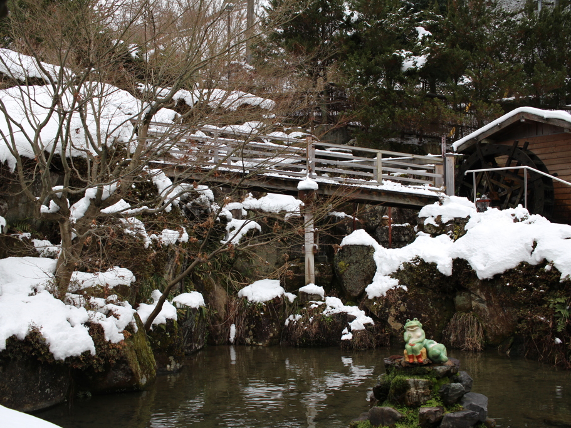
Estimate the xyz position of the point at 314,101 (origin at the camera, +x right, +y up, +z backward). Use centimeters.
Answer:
(79, 306, -1495)

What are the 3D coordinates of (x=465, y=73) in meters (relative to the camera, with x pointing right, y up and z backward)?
(6.43, 5.04, -19.60)

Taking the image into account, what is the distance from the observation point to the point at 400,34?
821 inches

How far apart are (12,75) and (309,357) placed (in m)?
7.62

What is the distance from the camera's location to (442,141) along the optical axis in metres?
14.6

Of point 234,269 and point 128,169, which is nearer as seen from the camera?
point 128,169

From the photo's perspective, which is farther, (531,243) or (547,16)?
(547,16)

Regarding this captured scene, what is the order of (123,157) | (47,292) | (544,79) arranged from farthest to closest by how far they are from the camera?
1. (544,79)
2. (123,157)
3. (47,292)

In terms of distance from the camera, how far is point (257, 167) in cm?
1079

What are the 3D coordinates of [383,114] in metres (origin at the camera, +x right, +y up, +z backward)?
(3.40, 3.46, -19.02)

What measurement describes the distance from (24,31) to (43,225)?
13.5 feet

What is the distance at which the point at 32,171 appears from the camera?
1088cm

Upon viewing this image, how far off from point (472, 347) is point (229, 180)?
20.2 ft

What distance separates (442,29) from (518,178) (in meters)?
8.73

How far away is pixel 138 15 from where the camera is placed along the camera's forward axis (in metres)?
8.11

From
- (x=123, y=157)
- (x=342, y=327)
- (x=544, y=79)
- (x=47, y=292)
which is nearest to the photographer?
(x=47, y=292)

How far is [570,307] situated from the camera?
404 inches

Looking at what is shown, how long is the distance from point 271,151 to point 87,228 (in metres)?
4.93

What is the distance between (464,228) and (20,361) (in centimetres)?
988

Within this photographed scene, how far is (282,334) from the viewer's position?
13.1 meters

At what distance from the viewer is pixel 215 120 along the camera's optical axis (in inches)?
381

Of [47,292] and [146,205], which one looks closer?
[47,292]

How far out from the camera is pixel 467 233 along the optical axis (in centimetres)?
1250
